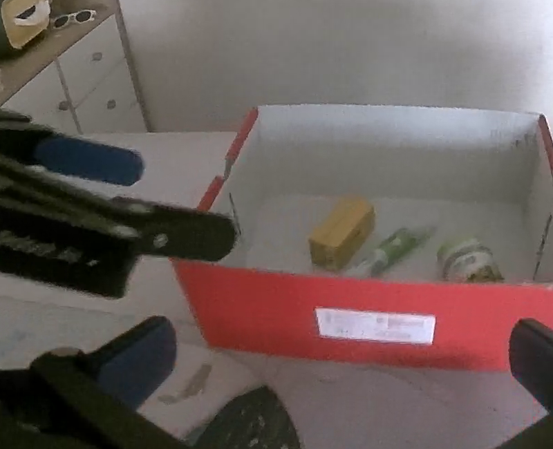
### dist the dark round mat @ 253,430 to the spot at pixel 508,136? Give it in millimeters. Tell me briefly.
Roughly 328 millimeters in a straight line.

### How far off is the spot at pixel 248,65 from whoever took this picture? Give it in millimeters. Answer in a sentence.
It's 1250 millimeters away.

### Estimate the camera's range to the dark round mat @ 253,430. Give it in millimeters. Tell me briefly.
345 millimeters or so.

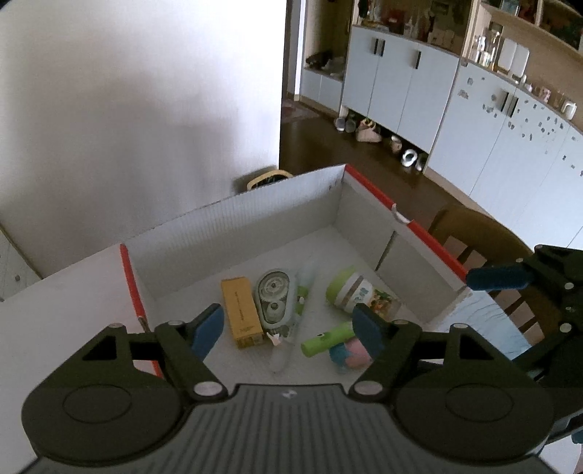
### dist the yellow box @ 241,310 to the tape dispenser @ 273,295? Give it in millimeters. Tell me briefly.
Roughly 40 millimeters in a straight line.

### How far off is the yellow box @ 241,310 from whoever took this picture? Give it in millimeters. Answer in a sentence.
It's 263 millimeters away.

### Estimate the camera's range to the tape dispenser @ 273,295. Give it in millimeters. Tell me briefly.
285 millimeters or so.

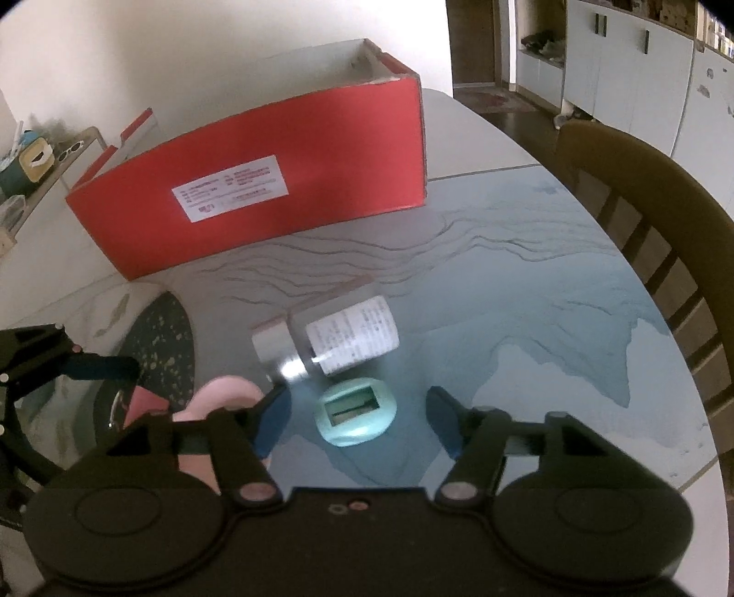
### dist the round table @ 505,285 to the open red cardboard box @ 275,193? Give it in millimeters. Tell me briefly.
Roughly 161 millimeters in a straight line.

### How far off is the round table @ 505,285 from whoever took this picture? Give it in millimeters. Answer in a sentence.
It's 194 millimeters away.

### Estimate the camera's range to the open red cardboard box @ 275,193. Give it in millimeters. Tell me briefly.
219 millimeters or so.

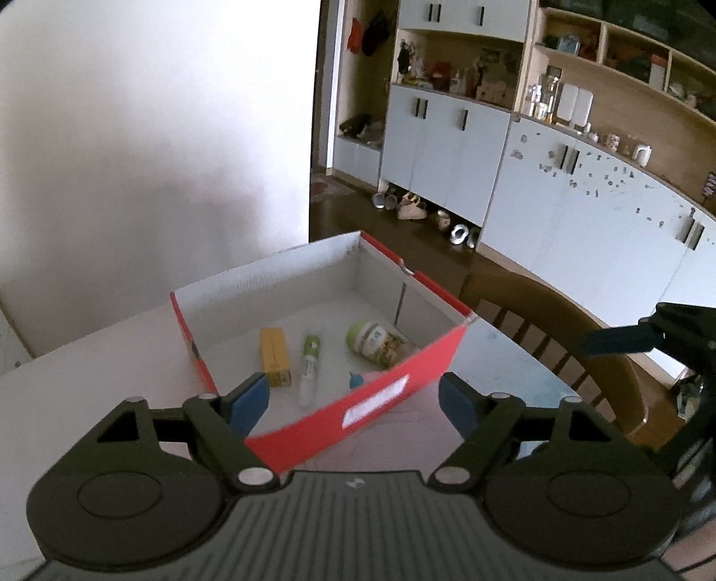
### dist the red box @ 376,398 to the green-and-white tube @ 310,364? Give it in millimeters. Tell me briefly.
Roughly 109 millimeters in a straight line.

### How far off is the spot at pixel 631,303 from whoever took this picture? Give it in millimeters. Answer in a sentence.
It's 1349 millimeters away.

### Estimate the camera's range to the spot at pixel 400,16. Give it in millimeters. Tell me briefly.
1681 millimeters or so.

